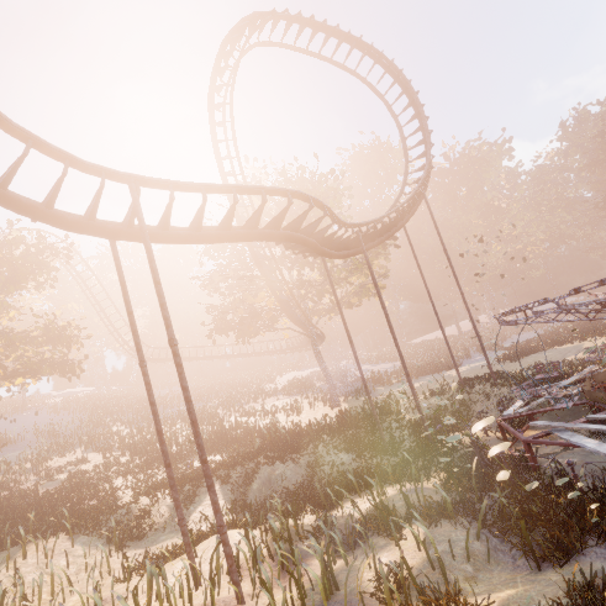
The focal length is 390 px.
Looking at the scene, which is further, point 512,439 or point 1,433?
point 1,433

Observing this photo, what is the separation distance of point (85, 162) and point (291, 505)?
11450 millimetres

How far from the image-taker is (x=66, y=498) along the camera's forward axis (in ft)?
60.3

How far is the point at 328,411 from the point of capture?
29498mm

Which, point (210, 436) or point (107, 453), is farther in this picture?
point (107, 453)

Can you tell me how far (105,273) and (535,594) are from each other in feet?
225

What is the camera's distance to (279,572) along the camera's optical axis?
8598mm

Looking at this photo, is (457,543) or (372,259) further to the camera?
(372,259)

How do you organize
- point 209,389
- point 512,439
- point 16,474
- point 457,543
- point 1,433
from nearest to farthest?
point 457,543, point 512,439, point 16,474, point 1,433, point 209,389

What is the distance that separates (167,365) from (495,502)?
56.8 m

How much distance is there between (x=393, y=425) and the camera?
18.9m

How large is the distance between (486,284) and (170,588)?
7887 centimetres

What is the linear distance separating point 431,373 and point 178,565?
31.9 meters

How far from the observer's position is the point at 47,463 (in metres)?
26.1

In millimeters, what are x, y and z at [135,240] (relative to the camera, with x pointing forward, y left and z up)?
(9970, 4234, 1565)

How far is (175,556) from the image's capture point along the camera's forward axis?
11.8 metres

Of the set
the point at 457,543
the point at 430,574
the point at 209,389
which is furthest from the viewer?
the point at 209,389

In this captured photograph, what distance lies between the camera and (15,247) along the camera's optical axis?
2525cm

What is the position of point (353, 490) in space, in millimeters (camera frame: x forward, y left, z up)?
(13117, -1696, -6366)

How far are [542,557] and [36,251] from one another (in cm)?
2978

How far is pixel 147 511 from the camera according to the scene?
15.1m

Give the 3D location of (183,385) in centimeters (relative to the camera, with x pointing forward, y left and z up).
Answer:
(838, 258, -179)

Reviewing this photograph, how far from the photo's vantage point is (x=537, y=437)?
33.9 ft
